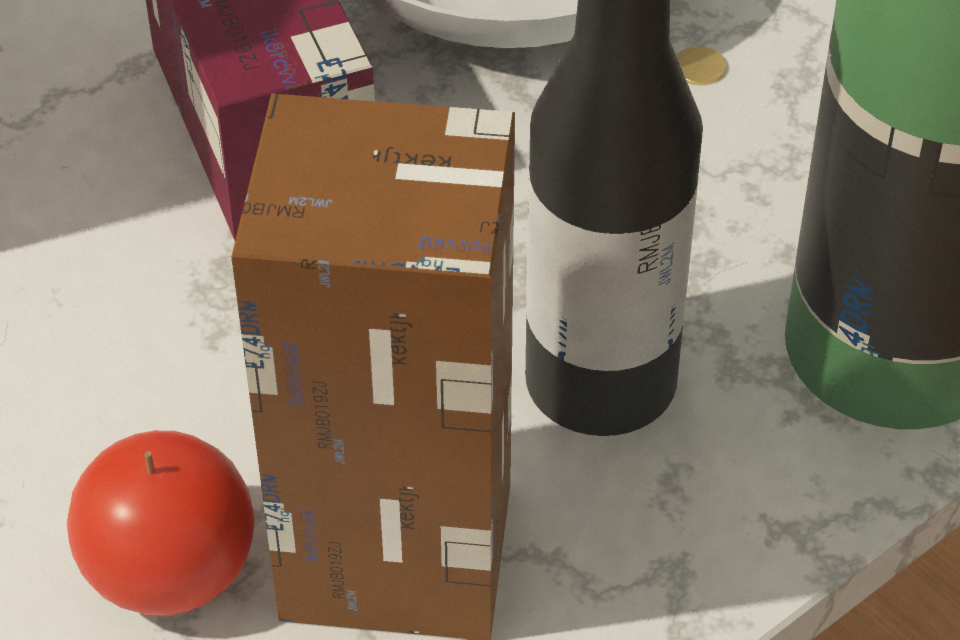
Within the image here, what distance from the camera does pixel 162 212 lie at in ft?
3.097

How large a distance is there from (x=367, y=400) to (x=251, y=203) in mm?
76

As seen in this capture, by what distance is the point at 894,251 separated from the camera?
2.613 feet

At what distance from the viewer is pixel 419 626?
0.804 meters

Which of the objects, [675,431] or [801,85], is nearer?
[675,431]

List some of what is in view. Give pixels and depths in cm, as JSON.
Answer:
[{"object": "box", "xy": [381, 359], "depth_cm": 69.1}]

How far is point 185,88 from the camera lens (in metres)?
0.944

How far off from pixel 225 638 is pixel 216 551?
4.4 centimetres

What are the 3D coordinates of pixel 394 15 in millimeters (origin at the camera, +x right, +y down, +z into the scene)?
(-37, -132, 974)

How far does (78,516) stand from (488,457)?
0.157 metres

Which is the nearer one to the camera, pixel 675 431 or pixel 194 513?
pixel 194 513

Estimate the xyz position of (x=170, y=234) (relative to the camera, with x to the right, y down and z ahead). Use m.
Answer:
(-0.129, -0.036, 0.936)

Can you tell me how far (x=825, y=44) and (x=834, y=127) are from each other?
0.765ft

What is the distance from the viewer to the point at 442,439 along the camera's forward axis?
28.29 inches

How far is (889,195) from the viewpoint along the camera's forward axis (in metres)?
0.779

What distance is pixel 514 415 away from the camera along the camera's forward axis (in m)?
0.874

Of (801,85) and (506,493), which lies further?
(801,85)

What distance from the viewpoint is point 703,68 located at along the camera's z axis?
39.24 inches
